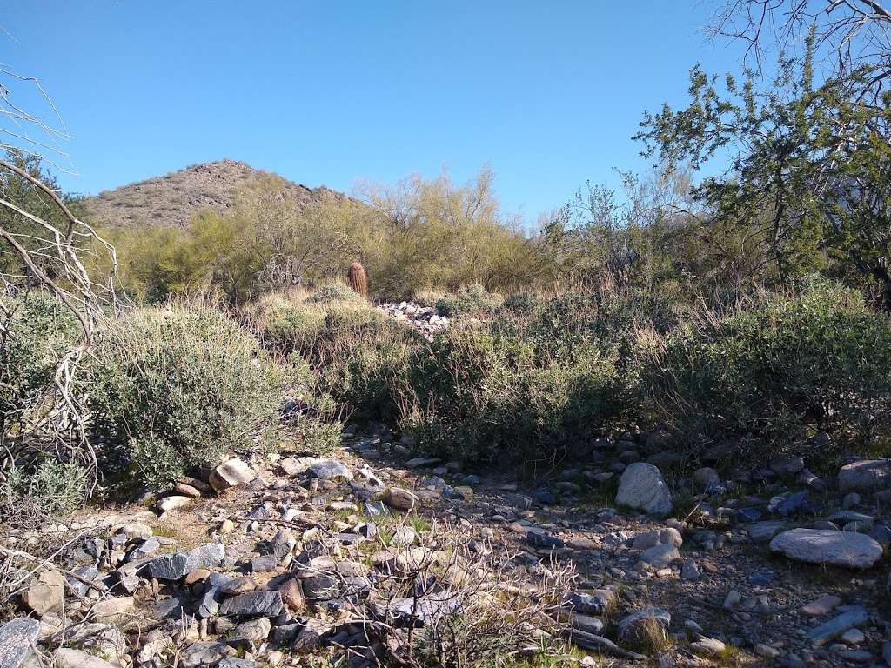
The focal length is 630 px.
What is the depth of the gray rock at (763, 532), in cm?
433.2
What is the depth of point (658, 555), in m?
4.148
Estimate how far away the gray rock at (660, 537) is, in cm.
438.7
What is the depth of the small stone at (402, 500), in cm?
512.9
